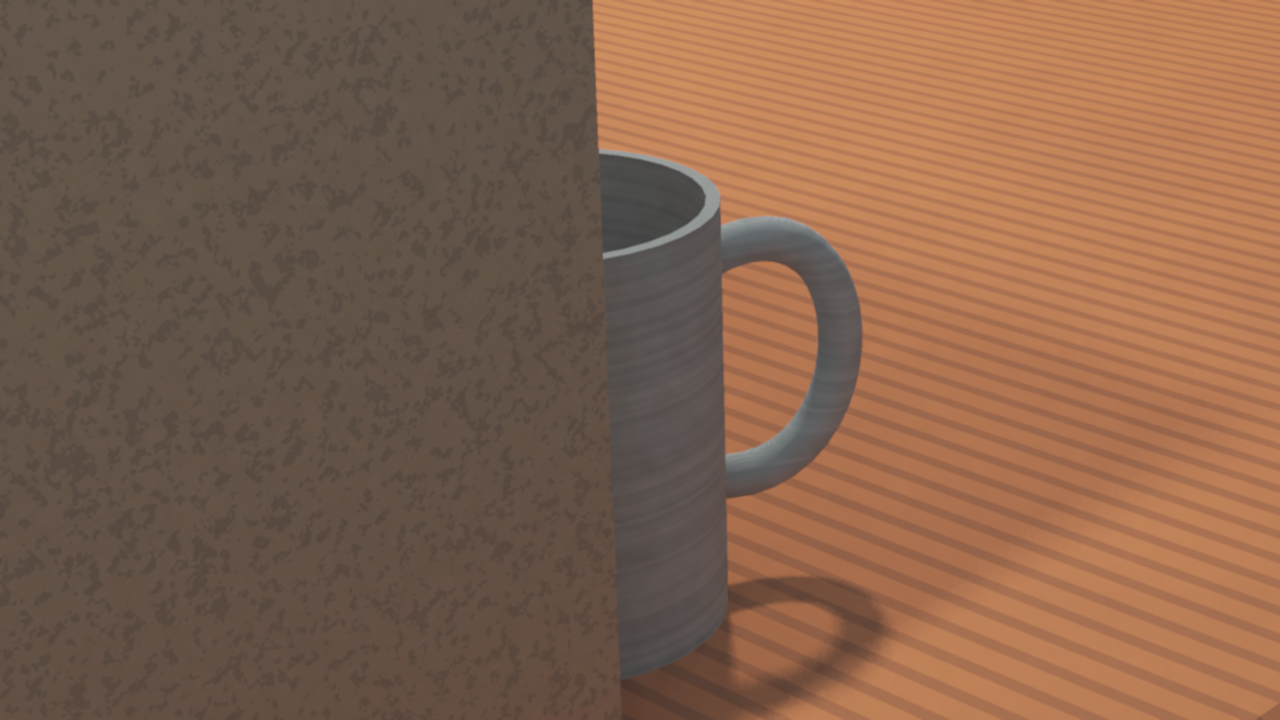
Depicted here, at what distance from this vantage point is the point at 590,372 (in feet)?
1.362

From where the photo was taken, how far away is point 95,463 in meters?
0.357

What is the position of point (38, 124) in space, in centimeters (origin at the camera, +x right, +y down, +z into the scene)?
(-8.5, -3.3, 33.6)

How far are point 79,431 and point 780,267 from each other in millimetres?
393

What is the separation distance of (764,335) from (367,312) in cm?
30.2

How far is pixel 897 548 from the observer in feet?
1.796

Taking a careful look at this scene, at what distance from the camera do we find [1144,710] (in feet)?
1.567

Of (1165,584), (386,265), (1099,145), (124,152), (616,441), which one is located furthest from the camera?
(1099,145)

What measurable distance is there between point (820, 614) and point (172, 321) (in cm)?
20.4

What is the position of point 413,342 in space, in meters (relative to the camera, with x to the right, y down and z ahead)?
(-0.037, -0.003, 0.389)

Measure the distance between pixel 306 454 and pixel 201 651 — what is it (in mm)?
35

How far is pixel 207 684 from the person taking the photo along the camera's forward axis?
382 mm

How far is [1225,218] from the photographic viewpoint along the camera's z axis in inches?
29.64

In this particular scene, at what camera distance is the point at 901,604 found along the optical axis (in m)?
0.522

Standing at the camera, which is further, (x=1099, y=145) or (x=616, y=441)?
(x=1099, y=145)

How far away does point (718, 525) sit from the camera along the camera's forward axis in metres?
0.508

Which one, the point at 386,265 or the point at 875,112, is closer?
the point at 386,265

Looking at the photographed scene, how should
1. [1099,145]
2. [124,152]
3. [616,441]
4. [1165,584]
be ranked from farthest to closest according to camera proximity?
[1099,145] → [1165,584] → [616,441] → [124,152]

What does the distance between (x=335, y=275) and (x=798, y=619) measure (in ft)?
0.586

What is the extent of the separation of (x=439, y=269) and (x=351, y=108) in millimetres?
33

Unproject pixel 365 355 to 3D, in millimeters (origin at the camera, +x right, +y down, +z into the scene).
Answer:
(-44, -1, 383)

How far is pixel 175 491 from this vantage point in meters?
0.368

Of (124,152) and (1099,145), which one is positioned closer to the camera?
(124,152)
